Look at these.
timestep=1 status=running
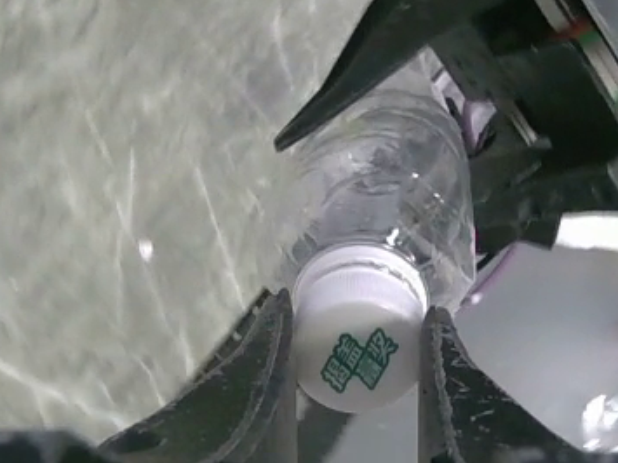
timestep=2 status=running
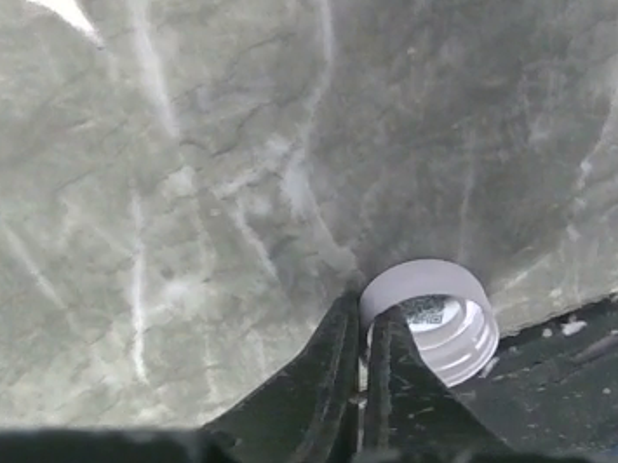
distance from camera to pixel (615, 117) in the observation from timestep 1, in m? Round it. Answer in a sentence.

It's roughly 0.20m from the lens.

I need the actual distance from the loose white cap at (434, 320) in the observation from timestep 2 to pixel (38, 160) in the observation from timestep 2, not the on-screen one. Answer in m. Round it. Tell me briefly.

Roughly 0.08m.

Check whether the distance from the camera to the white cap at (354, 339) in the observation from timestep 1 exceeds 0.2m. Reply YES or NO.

NO

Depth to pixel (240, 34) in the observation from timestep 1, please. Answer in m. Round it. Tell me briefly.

Maybe 0.43m.

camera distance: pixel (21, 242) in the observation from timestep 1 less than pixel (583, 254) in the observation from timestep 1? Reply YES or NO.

YES

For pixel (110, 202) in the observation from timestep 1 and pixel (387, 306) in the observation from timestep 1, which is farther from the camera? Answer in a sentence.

I think pixel (110, 202) in the observation from timestep 1.

